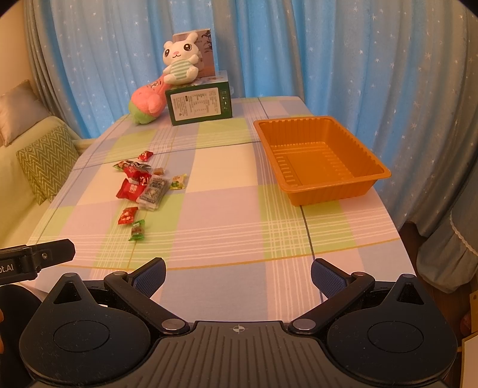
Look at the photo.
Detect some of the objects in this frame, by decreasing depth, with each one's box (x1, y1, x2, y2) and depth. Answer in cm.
pink plush toy: [128, 75, 171, 124]; 68.3 cm
green cardboard box: [166, 70, 232, 125]; 64.6 cm
white plush toy: [163, 32, 200, 85]; 58.3 cm
red snack packet: [138, 150, 154, 161]; 55.0 cm
green snack packet: [113, 160, 132, 171]; 52.7 cm
orange plastic basket: [254, 116, 391, 206]; 49.4 cm
red snack packet: [123, 166, 151, 186]; 46.9 cm
clear plastic snack package: [170, 174, 187, 190]; 45.9 cm
red snack packet: [116, 178, 145, 202]; 42.6 cm
clear plastic snack package: [137, 175, 169, 210]; 41.5 cm
red snack packet: [118, 207, 138, 224]; 38.9 cm
green snack packet: [128, 219, 145, 241]; 36.2 cm

